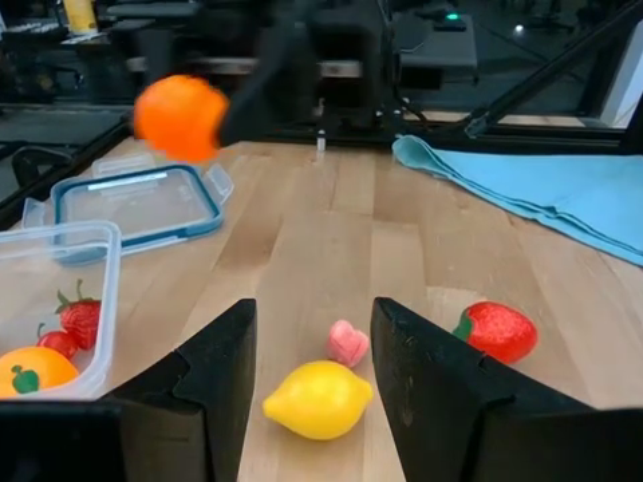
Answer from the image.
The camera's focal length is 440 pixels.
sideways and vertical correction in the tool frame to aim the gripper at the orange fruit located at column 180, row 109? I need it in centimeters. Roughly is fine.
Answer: left 6 cm / up 5 cm
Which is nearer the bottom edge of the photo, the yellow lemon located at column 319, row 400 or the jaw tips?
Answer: the yellow lemon located at column 319, row 400
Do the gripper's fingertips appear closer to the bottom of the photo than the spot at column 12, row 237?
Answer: yes
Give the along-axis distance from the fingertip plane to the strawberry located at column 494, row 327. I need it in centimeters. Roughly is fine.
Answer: ~15 cm
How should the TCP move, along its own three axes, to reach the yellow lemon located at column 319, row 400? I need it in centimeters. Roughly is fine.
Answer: right 1 cm / down 11 cm / forward 10 cm
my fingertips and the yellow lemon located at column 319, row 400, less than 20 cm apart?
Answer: yes
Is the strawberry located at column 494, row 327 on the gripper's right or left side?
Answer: right
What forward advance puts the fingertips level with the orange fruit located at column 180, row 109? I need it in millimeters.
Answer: ~137 mm
